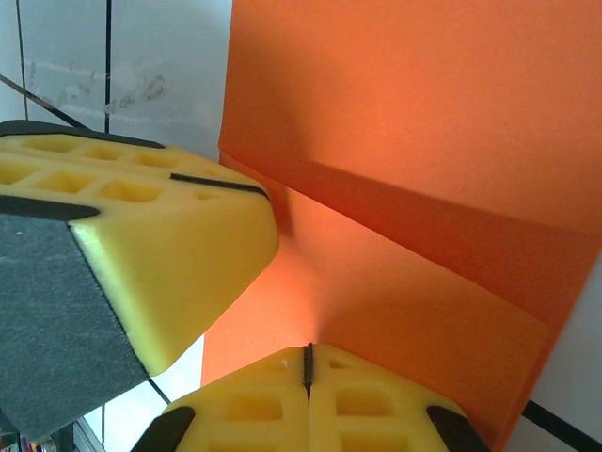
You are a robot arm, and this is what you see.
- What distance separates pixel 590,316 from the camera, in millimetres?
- About 62 millimetres
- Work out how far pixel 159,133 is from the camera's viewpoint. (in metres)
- About 0.132 metres
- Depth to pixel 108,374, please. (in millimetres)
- About 71 millimetres
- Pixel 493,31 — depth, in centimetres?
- About 6.3 centimetres
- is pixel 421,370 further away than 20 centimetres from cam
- No
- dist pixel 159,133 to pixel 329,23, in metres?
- About 0.077 metres
